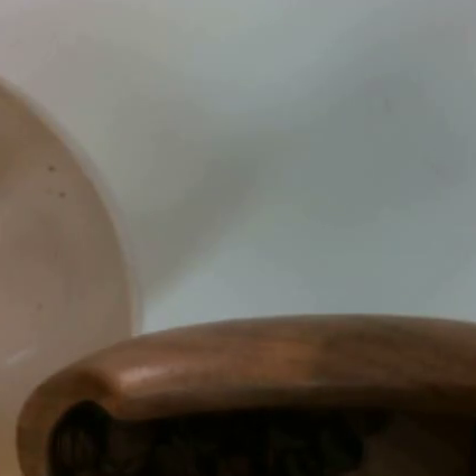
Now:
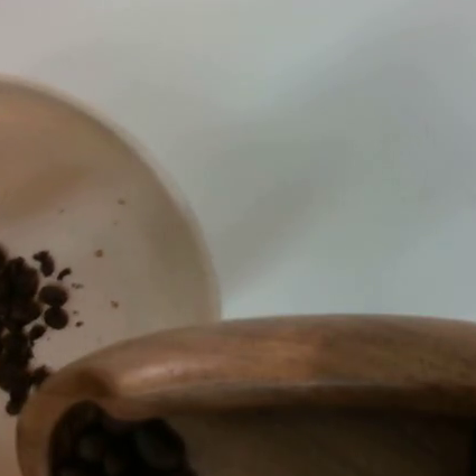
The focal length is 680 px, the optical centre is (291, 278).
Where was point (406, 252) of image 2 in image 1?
[372, 226]
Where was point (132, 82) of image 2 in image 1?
[88, 62]
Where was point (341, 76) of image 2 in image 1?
[300, 50]
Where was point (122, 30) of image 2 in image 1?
[76, 10]
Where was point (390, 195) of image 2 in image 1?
[354, 169]
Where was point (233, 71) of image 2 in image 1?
[191, 47]
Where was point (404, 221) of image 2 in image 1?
[370, 195]
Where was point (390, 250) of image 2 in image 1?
[356, 225]
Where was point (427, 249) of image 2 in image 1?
[393, 222]
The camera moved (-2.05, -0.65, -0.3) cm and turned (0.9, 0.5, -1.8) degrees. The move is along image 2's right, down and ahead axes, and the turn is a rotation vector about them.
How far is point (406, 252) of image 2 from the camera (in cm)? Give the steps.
In image 1: (372, 226)
Lens distortion: small
With the camera's turn undone = (372, 226) rotated by (-0.9, -0.5, 1.8) degrees = (367, 239)
Disparity in x = 367 − 406 = -39 px
Pixels from centre = 367 − 291 = 76 px
Depth = (focal length × move right − pixels from centre × move ahead) / disparity = (680 × (-2.05) − 76 × (-0.3)) / (-39) = (-1394 − (-22.8)) / (-39) = -1371.2 / (-39) = 35.2 cm
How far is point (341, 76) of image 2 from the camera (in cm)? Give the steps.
In image 1: (300, 50)
Lens distortion: small
With the camera's turn undone = (300, 50) rotated by (-0.9, -0.5, 1.8) degrees = (301, 62)
Disparity in x = 301 − 341 = -40 px
Pixels from centre = 301 − 291 = 10 px
Depth = (focal length × move right − pixels from centre × move ahead) / disparity = (680 × (-2.05) − 10 × (-0.3)) / (-40) = (-1394 − (-3)) / (-40) = -1391 / (-40) = 34.8 cm
